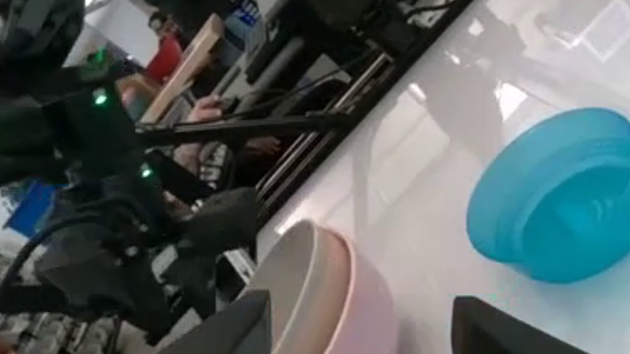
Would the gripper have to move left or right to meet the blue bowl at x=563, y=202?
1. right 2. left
1. right
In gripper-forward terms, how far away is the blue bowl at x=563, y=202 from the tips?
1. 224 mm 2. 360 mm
1. 224 mm
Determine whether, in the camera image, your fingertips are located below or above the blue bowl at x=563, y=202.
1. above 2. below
2. below
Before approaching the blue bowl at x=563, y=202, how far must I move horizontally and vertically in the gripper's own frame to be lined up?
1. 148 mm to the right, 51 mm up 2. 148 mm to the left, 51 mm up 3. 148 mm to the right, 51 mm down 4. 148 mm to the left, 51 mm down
3. 148 mm to the right, 51 mm down
